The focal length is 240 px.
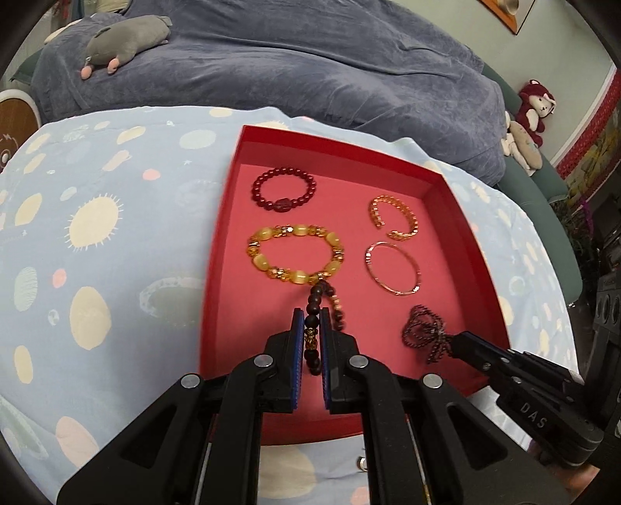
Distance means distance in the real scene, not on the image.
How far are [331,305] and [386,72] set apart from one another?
46.26 inches

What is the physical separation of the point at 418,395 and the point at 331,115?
31.26 inches

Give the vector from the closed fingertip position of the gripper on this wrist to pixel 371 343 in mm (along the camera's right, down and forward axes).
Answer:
(47, 35, 41)

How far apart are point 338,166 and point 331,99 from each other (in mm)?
566

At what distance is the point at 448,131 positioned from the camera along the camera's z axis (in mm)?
775

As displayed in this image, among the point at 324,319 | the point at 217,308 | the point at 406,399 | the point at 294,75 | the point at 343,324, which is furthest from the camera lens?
the point at 294,75

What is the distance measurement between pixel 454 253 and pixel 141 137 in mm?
400

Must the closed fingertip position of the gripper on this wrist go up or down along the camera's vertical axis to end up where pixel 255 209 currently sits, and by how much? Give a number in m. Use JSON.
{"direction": "up", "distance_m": 0.073}

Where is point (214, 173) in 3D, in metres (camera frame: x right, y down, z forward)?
(-0.097, -0.079, 0.217)

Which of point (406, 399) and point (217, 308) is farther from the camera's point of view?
point (217, 308)

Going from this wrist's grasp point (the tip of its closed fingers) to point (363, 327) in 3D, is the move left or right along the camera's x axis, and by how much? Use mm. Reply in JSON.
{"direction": "right", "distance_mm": 41}

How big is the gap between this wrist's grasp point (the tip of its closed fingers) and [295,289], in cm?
4.9

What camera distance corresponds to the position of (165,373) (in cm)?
11.8

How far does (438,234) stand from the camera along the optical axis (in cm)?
26.1

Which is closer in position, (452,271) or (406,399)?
(406,399)

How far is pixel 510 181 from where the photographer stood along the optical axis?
2.895ft

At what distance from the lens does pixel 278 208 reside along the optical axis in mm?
209

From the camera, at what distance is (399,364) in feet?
0.546

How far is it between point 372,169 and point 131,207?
0.821 feet

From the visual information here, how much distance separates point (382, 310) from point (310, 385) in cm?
8.6

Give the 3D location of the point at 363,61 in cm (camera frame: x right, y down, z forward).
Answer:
(24.1, -88.0, 82.1)

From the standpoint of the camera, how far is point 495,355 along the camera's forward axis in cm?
11.5

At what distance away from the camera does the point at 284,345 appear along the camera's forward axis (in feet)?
0.294

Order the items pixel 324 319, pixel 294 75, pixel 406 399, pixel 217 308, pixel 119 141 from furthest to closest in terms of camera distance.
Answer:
pixel 294 75, pixel 119 141, pixel 217 308, pixel 324 319, pixel 406 399

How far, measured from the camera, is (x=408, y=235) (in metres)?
0.235

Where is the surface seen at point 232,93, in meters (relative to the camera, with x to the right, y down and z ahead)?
(-0.239, -0.486, 0.582)
